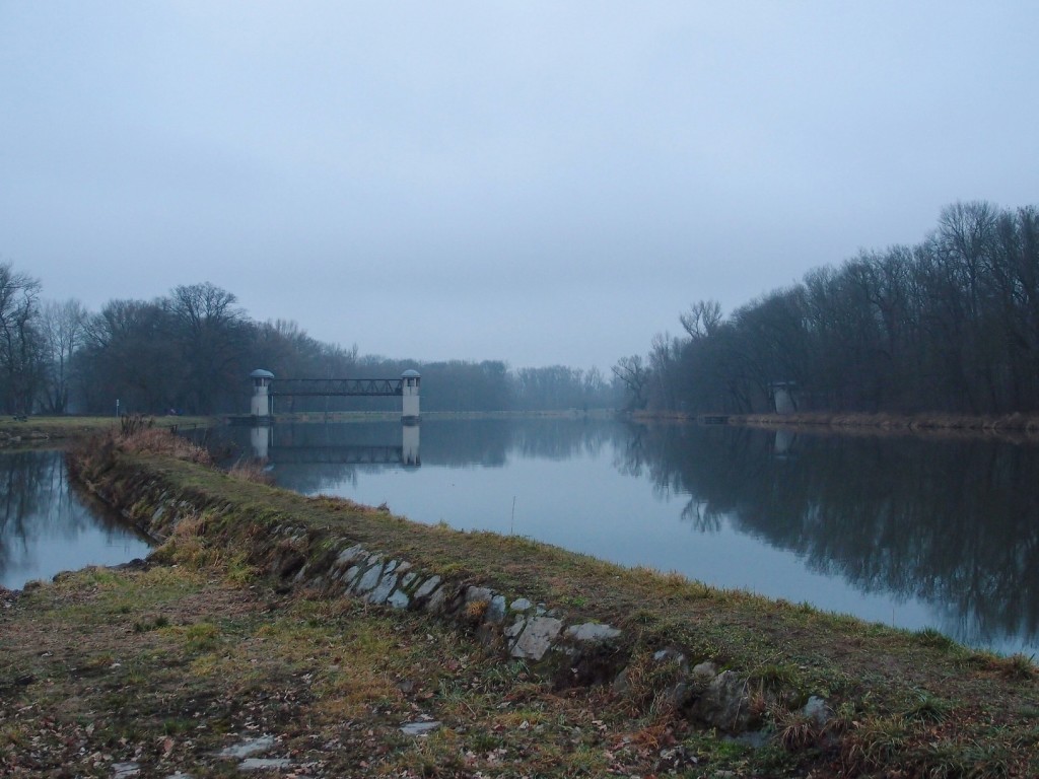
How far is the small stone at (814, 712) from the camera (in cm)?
473.4
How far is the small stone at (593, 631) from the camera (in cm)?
634.8
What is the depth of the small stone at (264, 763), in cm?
480.1
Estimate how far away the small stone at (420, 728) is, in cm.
533.6
